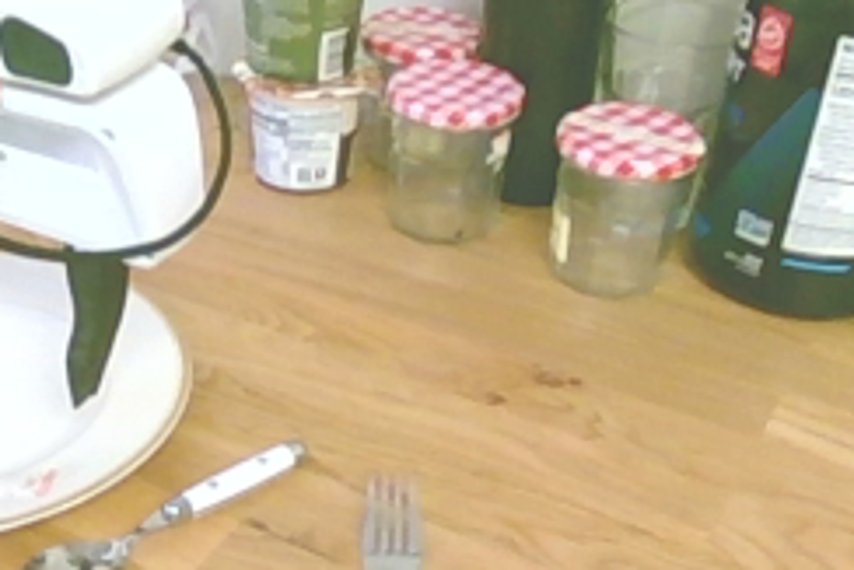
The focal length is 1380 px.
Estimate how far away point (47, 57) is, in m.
0.504
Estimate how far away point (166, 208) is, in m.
0.544
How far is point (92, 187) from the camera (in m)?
0.550
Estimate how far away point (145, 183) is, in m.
0.530
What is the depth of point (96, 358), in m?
0.630
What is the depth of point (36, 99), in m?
0.525
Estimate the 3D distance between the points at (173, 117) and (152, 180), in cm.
2.7
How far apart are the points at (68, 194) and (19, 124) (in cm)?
3.4
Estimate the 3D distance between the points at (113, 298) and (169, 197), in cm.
8.4
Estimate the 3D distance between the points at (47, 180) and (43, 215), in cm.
1.8
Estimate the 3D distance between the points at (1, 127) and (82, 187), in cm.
4.3
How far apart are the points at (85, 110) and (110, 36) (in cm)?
2.9
